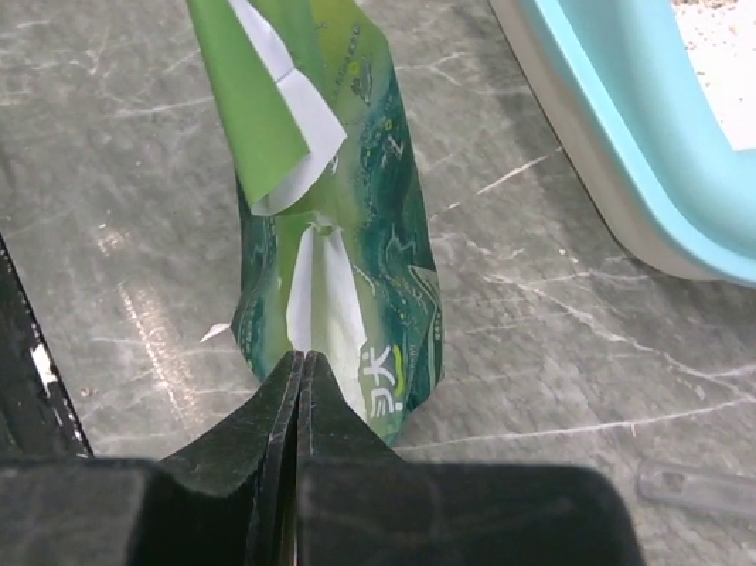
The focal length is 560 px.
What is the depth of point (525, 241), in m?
0.406
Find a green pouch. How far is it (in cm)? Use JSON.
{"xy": [340, 285], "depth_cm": 16.4}
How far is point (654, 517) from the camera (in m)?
0.361
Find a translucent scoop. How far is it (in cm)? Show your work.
Pixel: (664, 483)
Endpoints: (700, 508), (707, 470)
Span in pixels = sqrt((707 - 700)**2 + (508 - 470)**2) = 39 px
Actual span ~ 2.5 cm
Distance = focal length * actual span / span in pixels = 560 * 2.5 / 39 = 35.9 cm
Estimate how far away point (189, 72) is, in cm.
44.8
